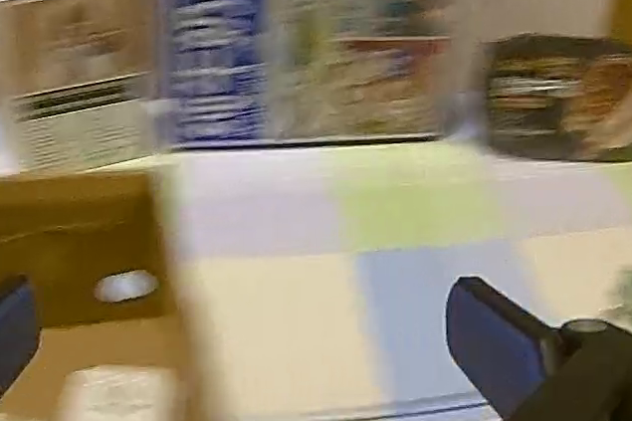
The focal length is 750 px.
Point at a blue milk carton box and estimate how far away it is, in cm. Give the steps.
Location: (306, 23)
Endpoints: (162, 28), (450, 24)
Span in the image = sqrt((450 - 162)^2 + (28 - 24)^2) = 288 px
Actual span: about 28.1 cm
Distance from the camera = focal length * actual span / span in the image = 750 * 28.1 / 288 = 73.2 cm
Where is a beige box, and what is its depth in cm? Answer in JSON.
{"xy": [62, 28], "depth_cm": 63.6}
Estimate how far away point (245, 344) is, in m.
0.512
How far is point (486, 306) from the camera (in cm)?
12.1
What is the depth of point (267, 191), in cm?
68.9
